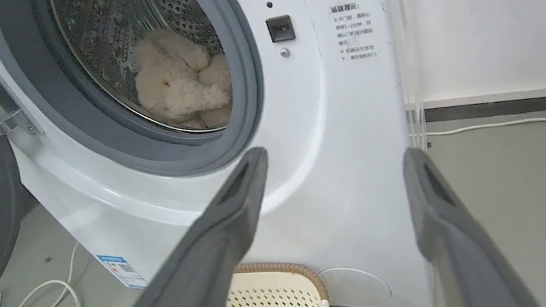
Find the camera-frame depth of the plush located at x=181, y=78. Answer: 58.9cm
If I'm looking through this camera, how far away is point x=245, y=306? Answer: 57.3cm
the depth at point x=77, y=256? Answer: 94.7cm
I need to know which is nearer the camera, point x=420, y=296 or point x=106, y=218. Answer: point x=420, y=296
